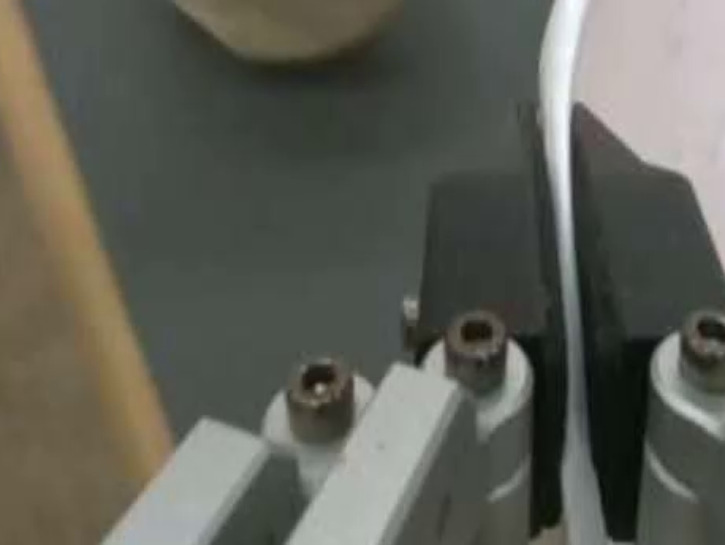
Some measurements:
Question: depth from camera for the surface at x=448, y=34
In cm, please. Digits only.
Answer: 49.3

Question: Give the depth of the surface at x=361, y=293 relative to the camera. In cm, please. Digits only.
Answer: 34.9

Question: depth from camera for the surface at x=694, y=92
In cm, please. Digits only.
Answer: 19.4

Question: What's the distance from my viewpoint to the surface at x=307, y=111? In cm, please. Digits only.
Answer: 40.7

Question: Work out how far the surface at x=190, y=70 is from the camera's viewpoint. In cm, please. Digits only.
Answer: 39.8

Question: What's the z-distance of the surface at x=217, y=230 from the camera? In cm, please. Digits only.
Answer: 34.7

